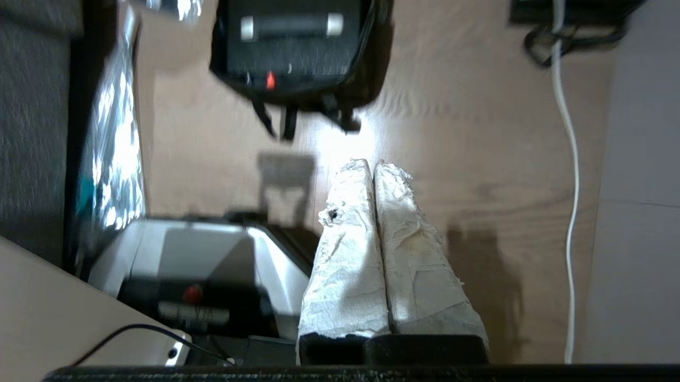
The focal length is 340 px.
### Depth reading at pixel <485, 115>? Round it.
I'd estimate 0.74m.

### How far is pixel <190, 126> from me, looking through this camera? Round it.
0.84m from the camera.

### What's the z-distance of pixel <22, 22> from the camera? Round it.
Depth: 0.67m.

### 0.3m: is pixel <194, 90> farther than that from the camera?
Yes

### How far does the camera sit from pixel <543, 129>? Round it.
I'd say 0.72m.

### Distance from pixel <218, 167> to pixel <190, 126>? Round it.
That's roughly 0.12m.

### Estimate the camera's range to pixel <218, 167>. Round it.
About 0.84m.

